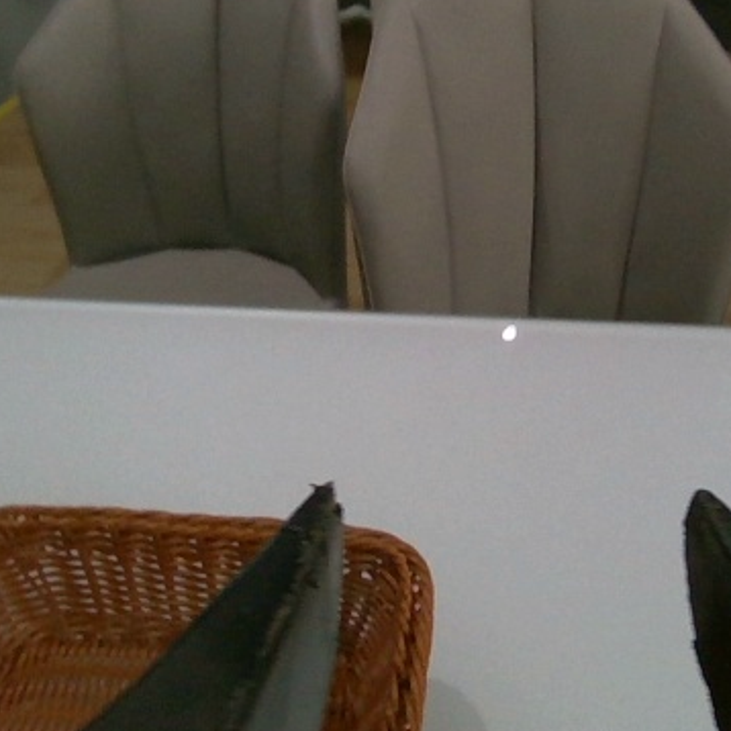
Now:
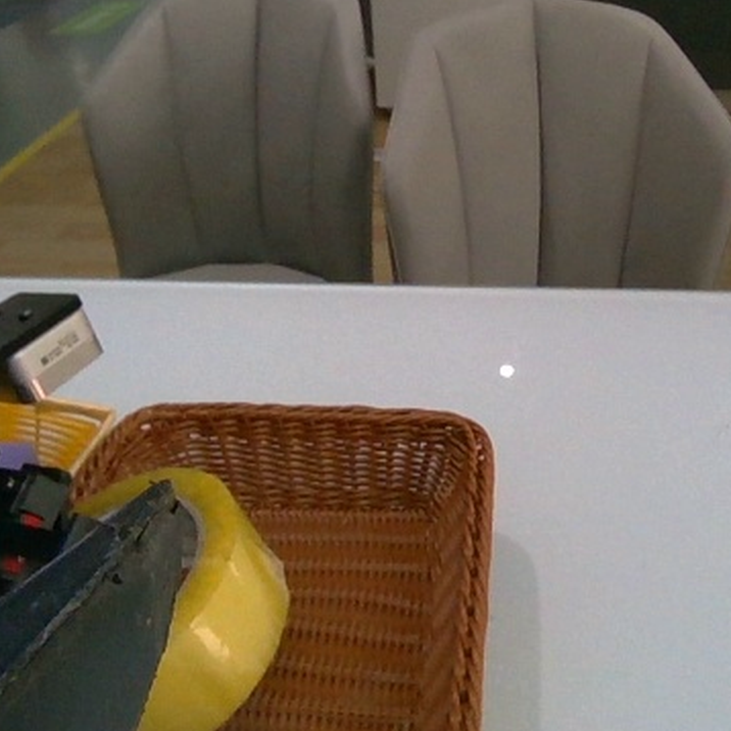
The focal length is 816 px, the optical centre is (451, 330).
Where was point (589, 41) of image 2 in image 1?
[595, 9]
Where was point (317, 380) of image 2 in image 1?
[242, 439]
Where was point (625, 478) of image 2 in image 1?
[616, 595]
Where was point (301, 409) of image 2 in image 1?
[188, 520]
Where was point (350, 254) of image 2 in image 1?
[323, 242]
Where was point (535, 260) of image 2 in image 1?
[527, 262]
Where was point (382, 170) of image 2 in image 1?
[347, 159]
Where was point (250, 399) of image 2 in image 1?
[154, 465]
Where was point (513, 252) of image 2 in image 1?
[501, 252]
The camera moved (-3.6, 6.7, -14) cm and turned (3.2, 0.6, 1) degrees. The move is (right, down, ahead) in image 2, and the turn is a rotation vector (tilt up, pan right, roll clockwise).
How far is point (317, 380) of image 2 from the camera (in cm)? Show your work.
Same point in image 1: (242, 439)
Lens distortion: small
Corrected for the turn = (242, 439) rotated by (-3.2, -0.6, -1) degrees = (233, 490)
Parallax in y = 490 − 380 = 110 px
Pixels from centre = 490 − 330 = 160 px
Depth = (focal length × move down − pixels from centre × move ahead) ÷ parallax = (816 × 6.7 − 160 × (-14)) ÷ 110 = (5467.2 − (-2240)) ÷ 110 = 7707.2 ÷ 110 = 70.1 cm
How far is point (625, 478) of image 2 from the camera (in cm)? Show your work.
Same point in image 1: (616, 595)
Lens distortion: small
Corrected for the turn = (616, 595) rotated by (-3.2, -0.6, -1) degrees = (615, 643)
Parallax in y = 643 − 478 = 165 px
Pixels from centre = 643 − 330 = 313 px
Depth = (focal length × move down − pixels from centre × move ahead) ÷ parallax = (816 × 6.7 − 313 × (-14)) ÷ 165 = (5467.2 − (-4382)) ÷ 165 = 9849.2 ÷ 165 = 59.7 cm
